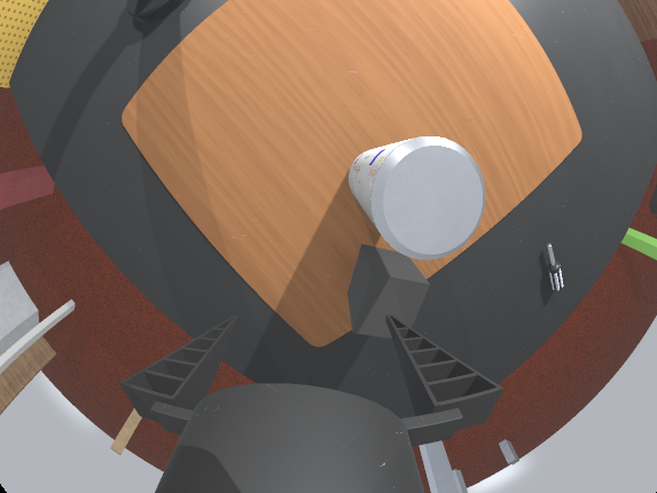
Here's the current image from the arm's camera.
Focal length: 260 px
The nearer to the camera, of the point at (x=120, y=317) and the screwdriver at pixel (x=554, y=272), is the screwdriver at pixel (x=554, y=272).
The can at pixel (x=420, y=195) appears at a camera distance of 9.4 cm.
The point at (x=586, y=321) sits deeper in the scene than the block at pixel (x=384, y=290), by 98.6 cm.
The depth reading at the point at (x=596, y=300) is 111.2 cm.
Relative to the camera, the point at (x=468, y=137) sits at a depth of 20.5 cm.
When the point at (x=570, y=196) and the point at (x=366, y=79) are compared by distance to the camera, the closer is the point at (x=366, y=79).
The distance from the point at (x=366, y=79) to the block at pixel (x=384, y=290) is 18.1 cm.
